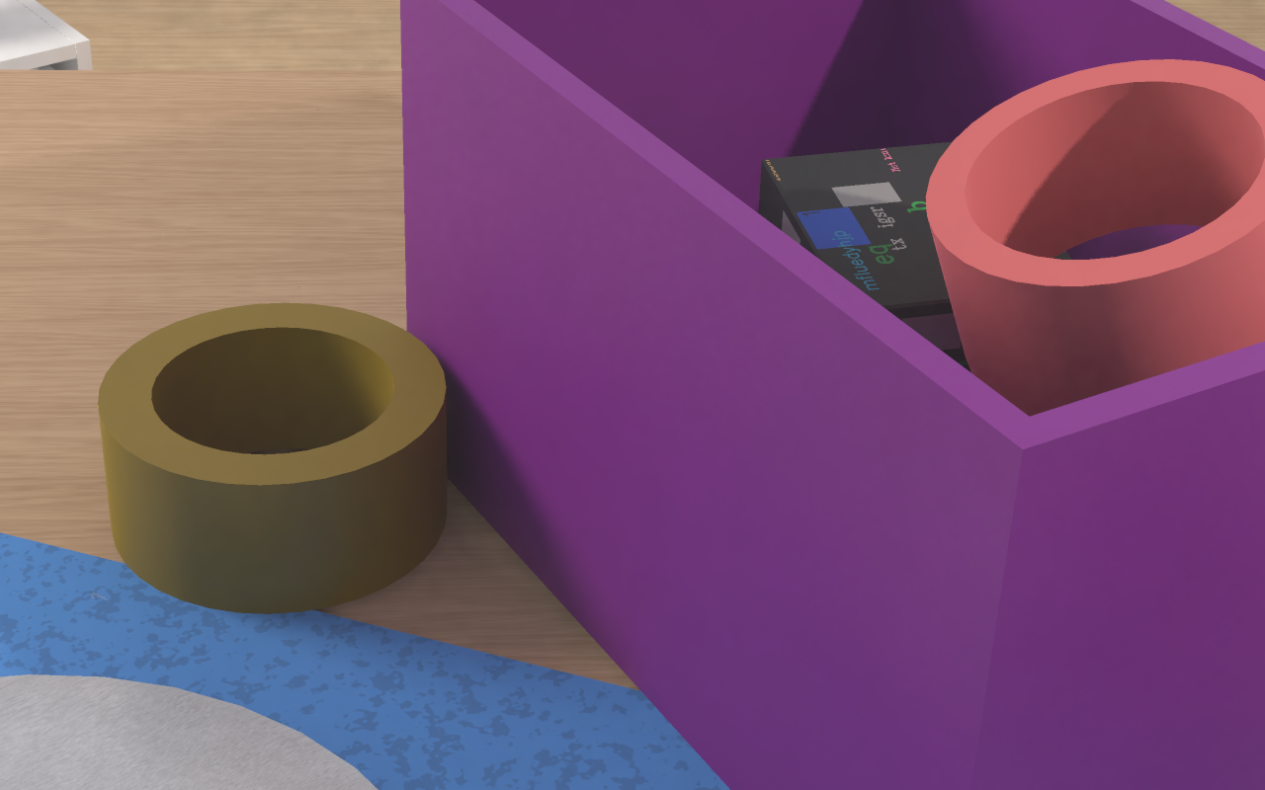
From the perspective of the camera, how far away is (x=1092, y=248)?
0.732 meters

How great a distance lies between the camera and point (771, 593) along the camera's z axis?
58.0 centimetres

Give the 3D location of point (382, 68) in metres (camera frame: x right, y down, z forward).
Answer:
(-0.289, -0.378, 2.595)

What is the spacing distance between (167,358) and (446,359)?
0.293ft

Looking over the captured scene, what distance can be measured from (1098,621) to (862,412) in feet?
0.237

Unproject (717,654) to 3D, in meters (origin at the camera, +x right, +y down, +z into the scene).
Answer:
(0.023, 0.071, 0.615)

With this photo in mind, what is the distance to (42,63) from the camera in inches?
60.03

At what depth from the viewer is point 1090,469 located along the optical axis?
486mm

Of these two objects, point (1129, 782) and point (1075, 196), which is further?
point (1075, 196)

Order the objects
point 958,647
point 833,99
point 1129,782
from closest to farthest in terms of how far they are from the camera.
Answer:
point 958,647 → point 1129,782 → point 833,99

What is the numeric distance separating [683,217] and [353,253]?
1.121 ft

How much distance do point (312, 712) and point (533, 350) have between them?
12.5 centimetres

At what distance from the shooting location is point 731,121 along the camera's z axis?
77.2 cm

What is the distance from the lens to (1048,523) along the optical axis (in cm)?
48.8

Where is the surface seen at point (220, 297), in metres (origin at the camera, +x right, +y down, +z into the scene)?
(-0.157, -0.037, 0.856)

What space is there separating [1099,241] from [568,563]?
0.203 m

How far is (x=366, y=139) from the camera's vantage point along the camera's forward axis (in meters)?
0.977

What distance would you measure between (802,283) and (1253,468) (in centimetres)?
11.3

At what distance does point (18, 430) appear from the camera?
0.774 meters

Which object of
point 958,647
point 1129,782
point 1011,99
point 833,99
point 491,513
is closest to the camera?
point 958,647

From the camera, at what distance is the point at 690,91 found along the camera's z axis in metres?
0.756

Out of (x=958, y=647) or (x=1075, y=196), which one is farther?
(x=1075, y=196)

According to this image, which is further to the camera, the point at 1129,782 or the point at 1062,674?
the point at 1129,782
